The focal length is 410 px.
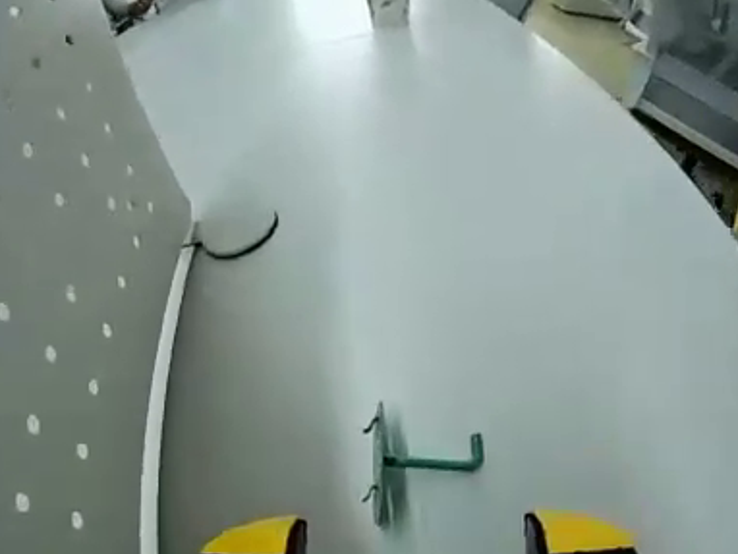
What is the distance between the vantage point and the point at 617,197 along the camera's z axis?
0.226 metres

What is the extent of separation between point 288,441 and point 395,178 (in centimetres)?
17.1

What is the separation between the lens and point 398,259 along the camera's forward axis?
0.212 meters

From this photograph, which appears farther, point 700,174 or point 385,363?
point 700,174

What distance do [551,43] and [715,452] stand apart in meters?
3.289

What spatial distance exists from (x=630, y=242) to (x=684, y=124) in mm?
1073

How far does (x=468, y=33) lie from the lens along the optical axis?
17.71 inches

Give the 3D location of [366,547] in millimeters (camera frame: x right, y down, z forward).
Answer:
(-3, 98, 126)

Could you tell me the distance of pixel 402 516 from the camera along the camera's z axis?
0.132 meters

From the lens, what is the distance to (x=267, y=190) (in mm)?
268

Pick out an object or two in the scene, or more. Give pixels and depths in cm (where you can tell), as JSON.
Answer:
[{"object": "black cable", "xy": [252, 248]}, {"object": "small green hook assembly", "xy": [416, 460], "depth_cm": 13.9}]

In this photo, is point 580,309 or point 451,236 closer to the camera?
point 580,309

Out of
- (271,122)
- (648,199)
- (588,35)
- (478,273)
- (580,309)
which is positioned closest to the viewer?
(580,309)

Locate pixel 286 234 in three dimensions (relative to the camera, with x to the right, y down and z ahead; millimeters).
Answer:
(-48, -25, 236)

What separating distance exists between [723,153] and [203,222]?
123.8 centimetres

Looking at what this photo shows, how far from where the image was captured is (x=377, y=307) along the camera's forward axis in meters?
0.194

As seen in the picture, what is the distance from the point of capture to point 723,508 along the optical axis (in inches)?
4.03

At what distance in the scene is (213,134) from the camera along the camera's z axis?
0.342 meters
